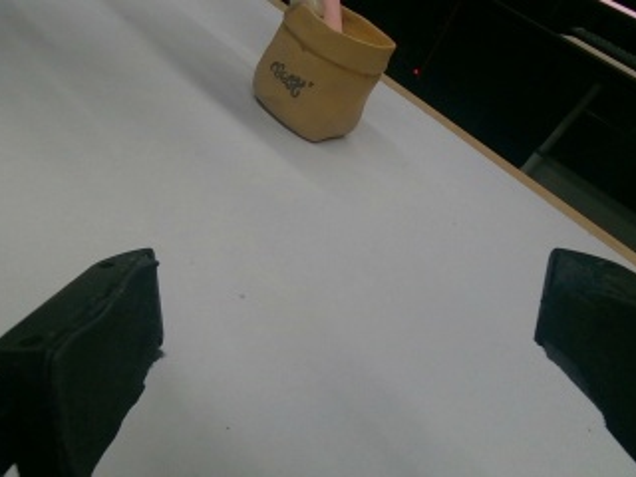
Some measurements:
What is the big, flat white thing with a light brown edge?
A tabletop
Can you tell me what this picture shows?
A tan, soft-looking container with dark lettering stands near the edge of a white tabletop, with the two dark jaws of a gripper reaching in from the sides.
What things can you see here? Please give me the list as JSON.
["white tabletop", "tan container with dark lettering", "pink object inside the container", "two dark gripper jaws"]
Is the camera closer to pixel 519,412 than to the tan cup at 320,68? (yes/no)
yes
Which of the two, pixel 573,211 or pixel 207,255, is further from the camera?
pixel 573,211
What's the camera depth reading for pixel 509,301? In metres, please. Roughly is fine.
0.27
